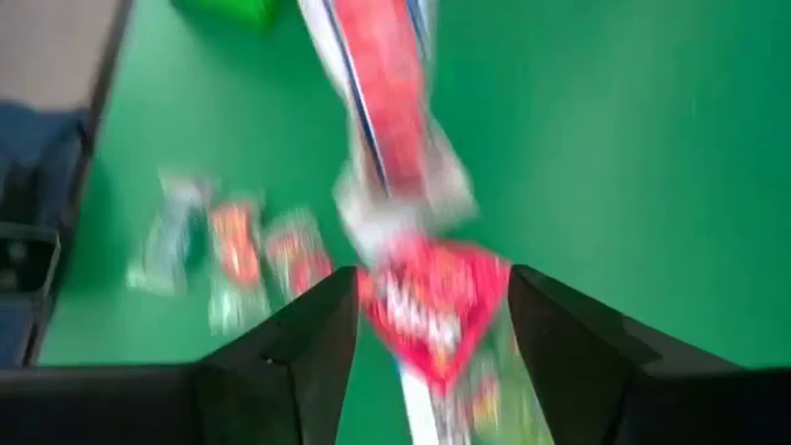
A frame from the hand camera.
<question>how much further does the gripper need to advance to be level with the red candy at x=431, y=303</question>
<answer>0.08 m</answer>
